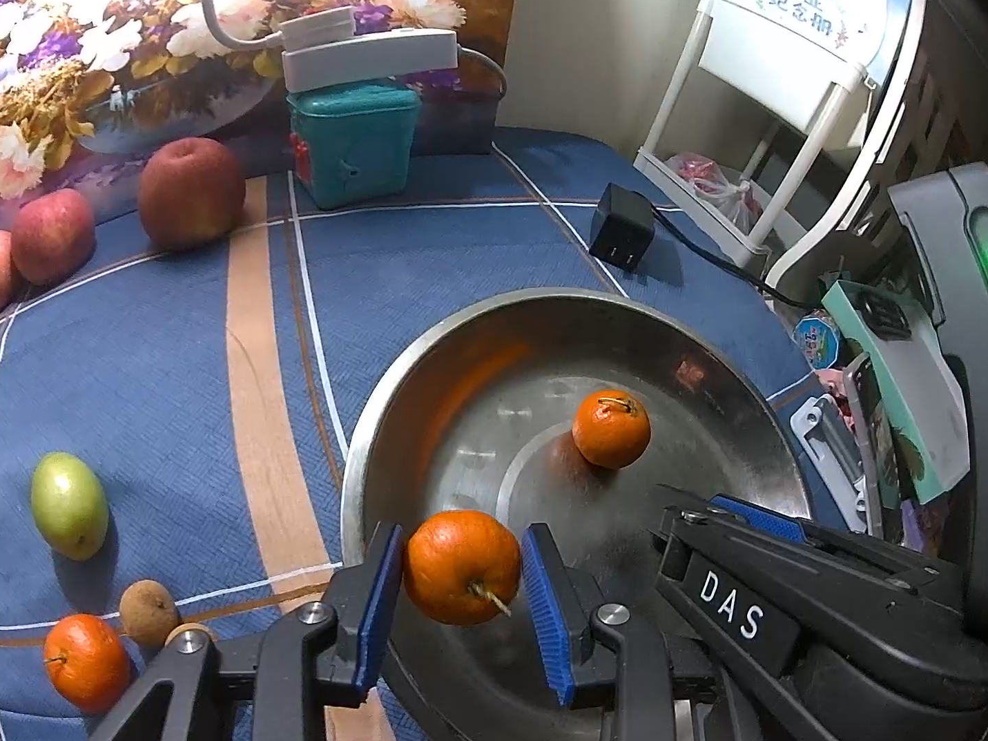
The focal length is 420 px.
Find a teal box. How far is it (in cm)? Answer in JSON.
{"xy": [349, 132], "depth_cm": 21.7}
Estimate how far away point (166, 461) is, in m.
0.155
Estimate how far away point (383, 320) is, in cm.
21.3
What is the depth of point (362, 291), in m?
0.221
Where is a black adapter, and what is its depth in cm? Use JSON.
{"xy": [621, 233], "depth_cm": 25.9}
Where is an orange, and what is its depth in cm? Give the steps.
Location: (609, 429)
Endpoints: (611, 390), (611, 469)
Size in the image = 469 - 390 = 79 px
Actual size: about 3.5 cm
Distance = focal length * actual size / size in the image = 420 * 3.5 / 79 = 18.6 cm
